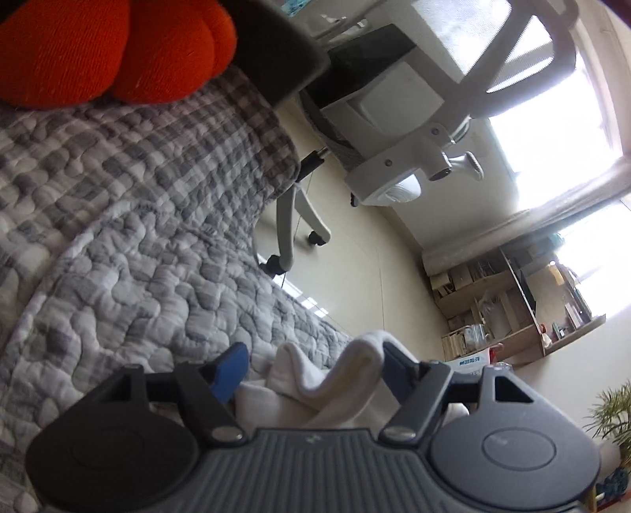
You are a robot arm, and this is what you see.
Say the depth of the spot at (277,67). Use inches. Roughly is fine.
13 inches
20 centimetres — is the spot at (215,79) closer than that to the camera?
Nope
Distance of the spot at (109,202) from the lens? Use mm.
156 millimetres
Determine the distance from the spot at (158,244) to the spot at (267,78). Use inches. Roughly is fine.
13 inches
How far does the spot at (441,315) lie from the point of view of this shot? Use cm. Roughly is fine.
229 centimetres
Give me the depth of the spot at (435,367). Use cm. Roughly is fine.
10 centimetres
